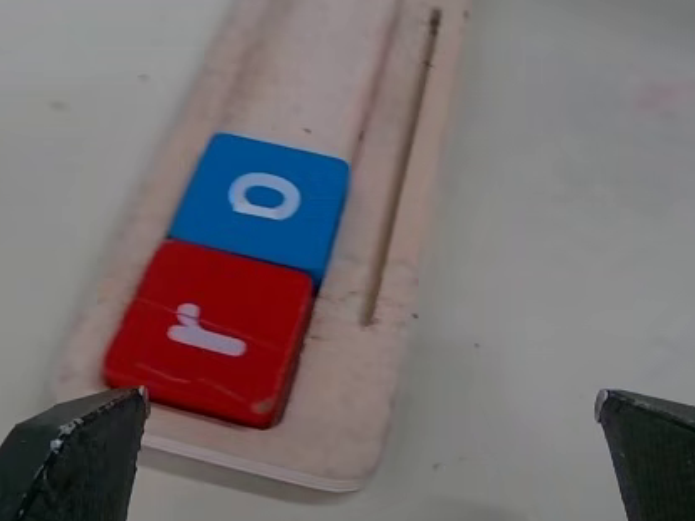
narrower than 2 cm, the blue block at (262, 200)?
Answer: no
